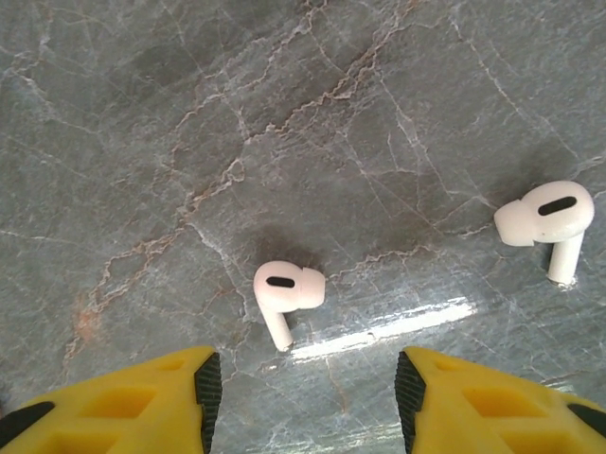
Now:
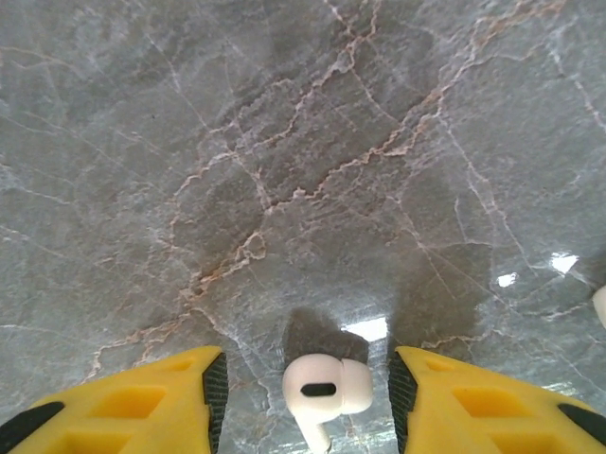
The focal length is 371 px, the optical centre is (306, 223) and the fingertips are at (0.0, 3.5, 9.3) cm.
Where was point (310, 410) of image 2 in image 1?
[272, 299]
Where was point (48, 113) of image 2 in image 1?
[84, 60]
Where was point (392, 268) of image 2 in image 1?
[341, 190]
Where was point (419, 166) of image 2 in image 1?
[360, 108]
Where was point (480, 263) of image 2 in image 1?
[409, 188]
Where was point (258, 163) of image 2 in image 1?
[240, 102]
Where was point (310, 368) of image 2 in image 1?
[275, 268]
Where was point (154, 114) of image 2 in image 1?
[164, 63]
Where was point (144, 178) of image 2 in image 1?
[153, 113]
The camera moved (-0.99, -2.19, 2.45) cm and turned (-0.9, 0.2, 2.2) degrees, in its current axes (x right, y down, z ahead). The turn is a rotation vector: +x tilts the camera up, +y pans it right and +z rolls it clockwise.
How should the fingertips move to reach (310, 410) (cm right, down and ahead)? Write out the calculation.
Match in image 1: (272, 299)
Lens distortion: small
With the camera's turn undone = (272, 299) rotated by (0.9, -0.2, -2.2) degrees = (274, 294)
Disparity in y = 294 - 410 = -116 px
Pixels from centre = 294 - 223 = 71 px
Depth = (focal length × move down - pixels from centre × move ahead) / disparity = (371 × (-2.19) - 71 × 2.45) / (-116) = (-812.49 - 173.95) / (-116) = -986.44 / (-116) = 8.5 cm
Right of the camera = (x - centre x) × depth / focal length = (310 - 306) × 8.5 / 371 = 0.1 cm
Down from the camera = (y - centre y) × depth / focal length = (410 - 223) × 8.5 / 371 = 4.3 cm
From the fingertips = (right, down, depth) - fingertips = (0.1, 4.3, 8.5) - (0.0, 3.5, 9.3) = (0.1, 0.8, -0.8) cm
Between the fingers? yes
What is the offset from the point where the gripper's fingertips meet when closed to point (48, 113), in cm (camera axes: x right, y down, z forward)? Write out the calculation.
Match in image 1: (84, 60)
Lens distortion: small
With the camera's turn undone = (84, 60) rotated by (0.9, -0.2, -2.2) degrees = (74, 61)
Disparity in y = 61 - 113 = -52 px
Pixels from centre = 61 - 223 = -162 px
Depth = (focal length × move down - pixels from centre × move ahead) / disparity = (371 × (-2.19) - (-162) × 2.45) / (-52) = (-812.49 - (-396.9)) / (-52) = -415.59 / (-52) = 8.0 cm
Right of the camera = (x - centre x) × depth / focal length = (48 - 306) × 8.0 / 371 = -5.6 cm
Down from the camera = (y - centre y) × depth / focal length = (113 - 223) × 8.0 / 371 = -2.4 cm
From the fingertips = (right, down, depth) - fingertips = (-5.6, -2.4, 8.0) - (0.0, 3.5, 9.3) = (-5.6, -5.9, -1.3) cm
Between the fingers? no
